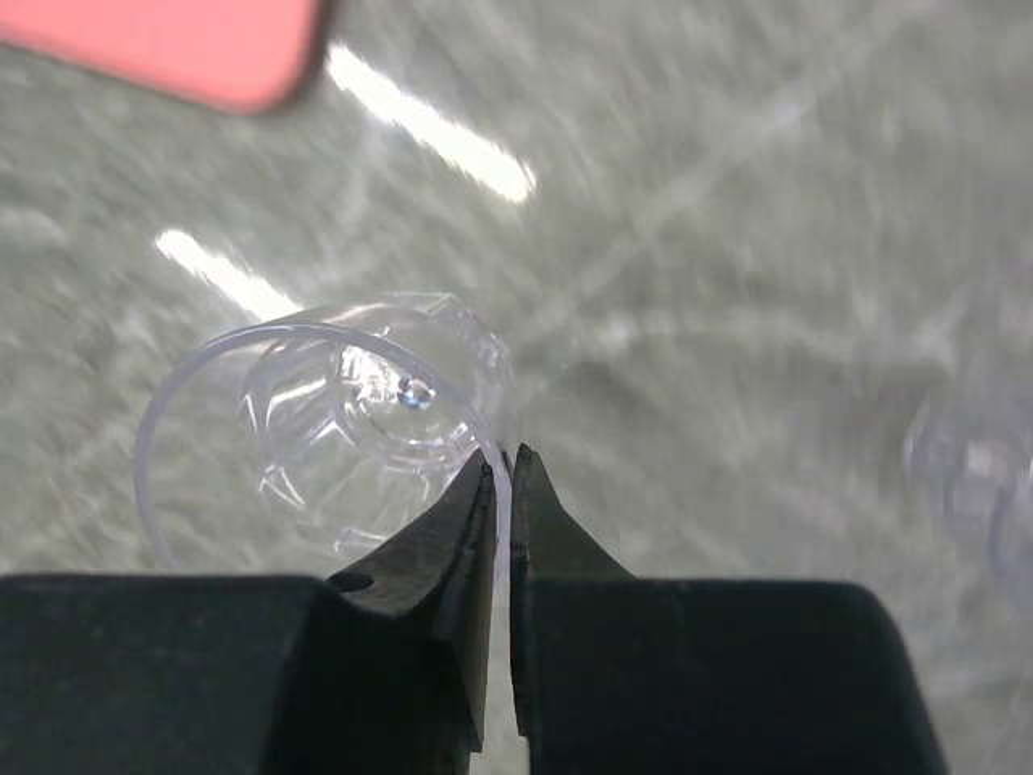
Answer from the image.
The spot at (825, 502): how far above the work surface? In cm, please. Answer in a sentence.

It's 0.0 centimetres up.

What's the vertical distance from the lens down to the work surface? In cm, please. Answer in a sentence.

It's 30.1 centimetres up.

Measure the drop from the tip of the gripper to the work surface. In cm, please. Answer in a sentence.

The tips are 16.0 centimetres up.

